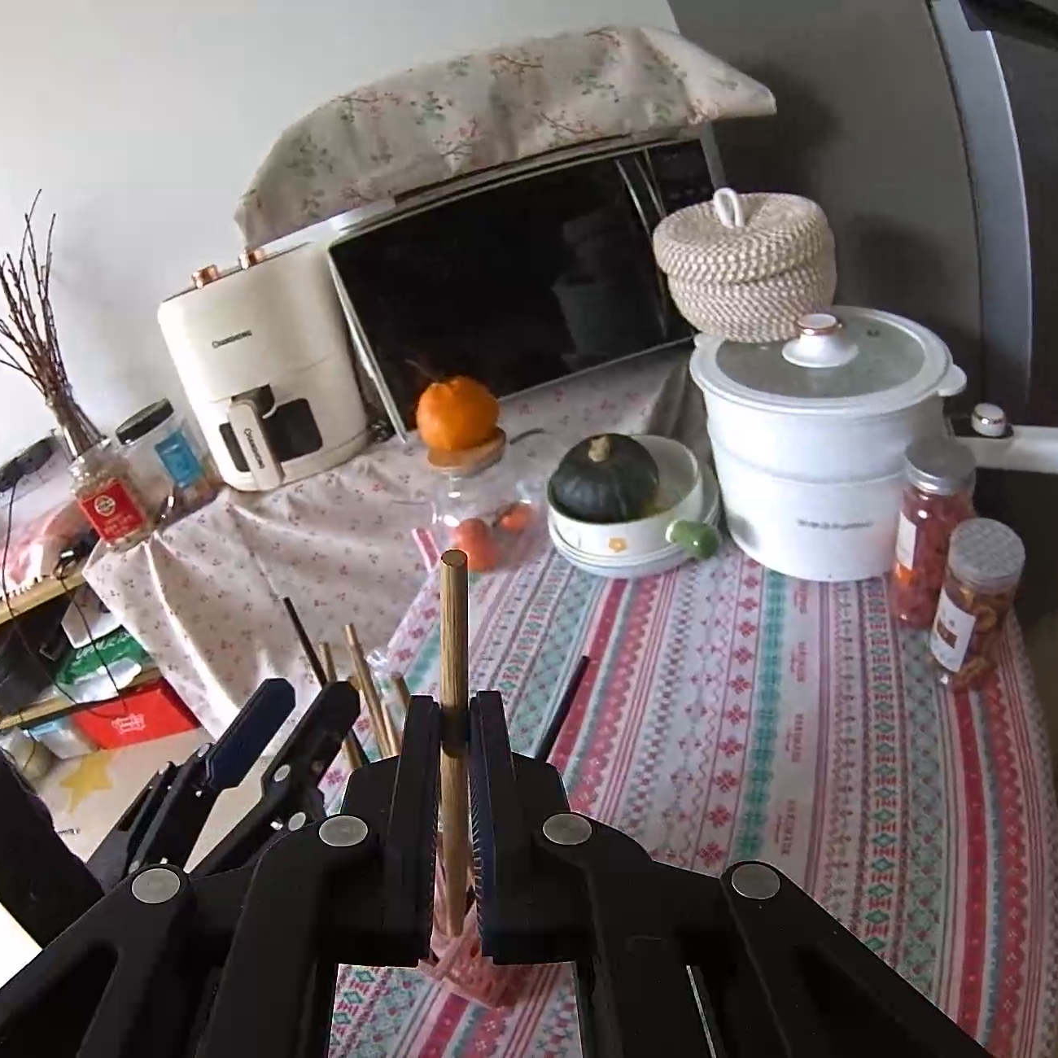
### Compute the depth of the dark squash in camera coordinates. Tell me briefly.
54.0 cm, roughly.

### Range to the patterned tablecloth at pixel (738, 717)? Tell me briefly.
Maybe 40.1 cm.

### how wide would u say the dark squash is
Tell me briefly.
10.8 cm or so.

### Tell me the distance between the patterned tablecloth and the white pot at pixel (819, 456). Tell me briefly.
About 20.6 cm, straight-line.

